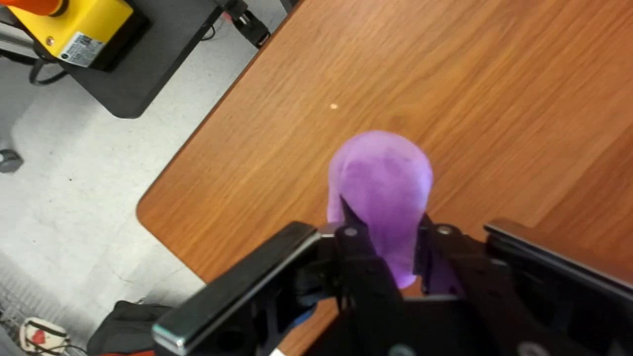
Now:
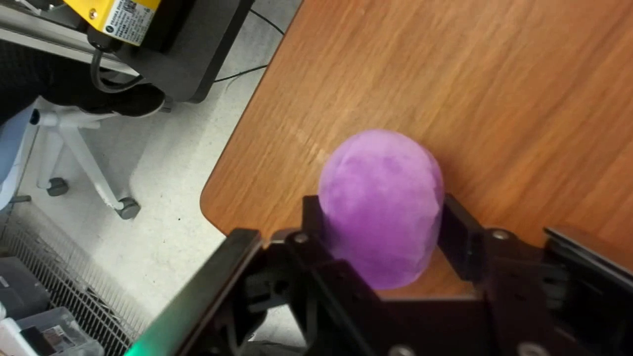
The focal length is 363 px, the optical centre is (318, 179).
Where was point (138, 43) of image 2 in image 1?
[87, 66]
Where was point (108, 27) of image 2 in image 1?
[63, 55]
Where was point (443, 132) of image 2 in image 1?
[318, 192]
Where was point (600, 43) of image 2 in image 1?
hidden
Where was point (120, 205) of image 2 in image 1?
[1, 158]
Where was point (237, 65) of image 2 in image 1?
hidden
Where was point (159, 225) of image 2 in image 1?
[45, 183]
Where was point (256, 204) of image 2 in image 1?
[184, 219]
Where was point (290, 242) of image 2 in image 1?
on the gripper
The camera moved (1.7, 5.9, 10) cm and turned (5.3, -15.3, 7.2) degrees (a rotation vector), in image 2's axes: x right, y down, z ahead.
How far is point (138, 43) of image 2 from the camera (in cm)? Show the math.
Match in image 1: (87, 66)
Lens distortion: small
With the camera's turn undone = (87, 66) rotated by (-5.3, 15.3, -7.2) degrees = (200, 133)
Parallax in y = 133 - 43 = 90 px
Pixels from centre = 133 - 179 = -46 px
Depth = (focal length × move down - pixels from centre × move ahead) / parallax = (363 × 5.9 - (-46) × 10) / 90 = (2141.7 - (-460)) / 90 = 2601.7 / 90 = 28.9 cm
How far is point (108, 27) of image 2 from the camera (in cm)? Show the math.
Match in image 1: (63, 55)
Lens distortion: small
With the camera's turn undone = (63, 55) rotated by (-5.3, 15.3, -7.2) degrees = (182, 127)
Parallax in y = 127 - 27 = 100 px
Pixels from centre = 127 - 179 = -52 px
Depth = (focal length × move down - pixels from centre × move ahead) / parallax = (363 × 5.9 - (-52) × 10) / 100 = (2141.7 - (-520)) / 100 = 2661.7 / 100 = 26.6 cm
